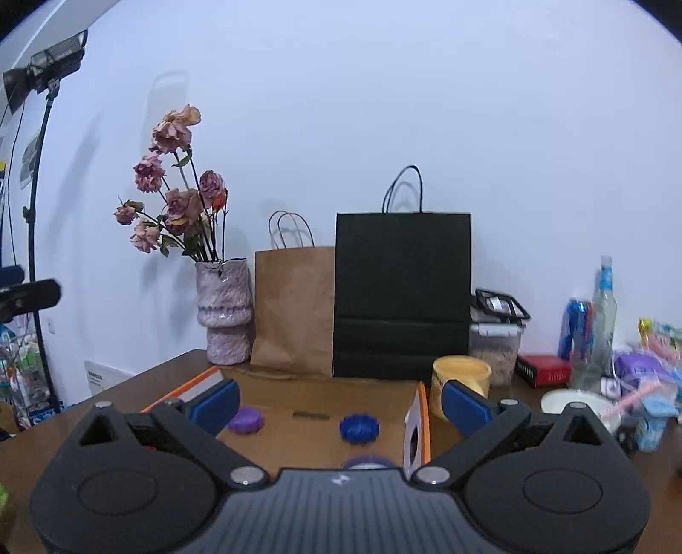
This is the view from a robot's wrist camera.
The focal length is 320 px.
required jaw opening for the blue cap @ (358,428):
5.3 cm
depth to the blue cap @ (358,428):
40.6 cm
true distance the red box @ (541,370) to the blue cap @ (358,428):
38.3 cm
